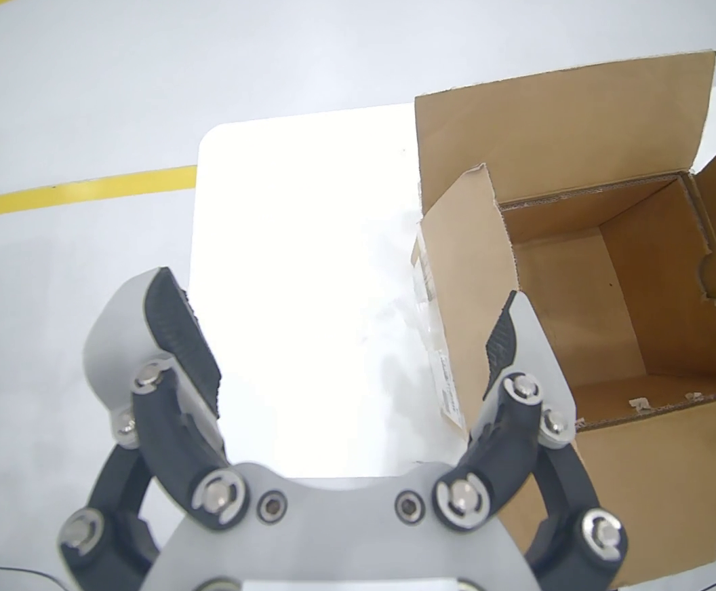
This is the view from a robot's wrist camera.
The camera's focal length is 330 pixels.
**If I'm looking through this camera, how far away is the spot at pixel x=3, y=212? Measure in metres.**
1.239 m

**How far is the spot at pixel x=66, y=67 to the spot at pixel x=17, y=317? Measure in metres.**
1.199 m

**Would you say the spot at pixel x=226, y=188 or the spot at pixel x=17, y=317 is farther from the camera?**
the spot at pixel x=17, y=317

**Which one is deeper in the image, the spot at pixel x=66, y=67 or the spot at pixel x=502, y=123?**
the spot at pixel x=66, y=67

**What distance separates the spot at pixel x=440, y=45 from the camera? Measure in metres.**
1.245 m

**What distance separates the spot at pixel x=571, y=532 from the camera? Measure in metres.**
0.071 m

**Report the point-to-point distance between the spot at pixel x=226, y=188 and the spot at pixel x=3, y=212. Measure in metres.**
1.500 m

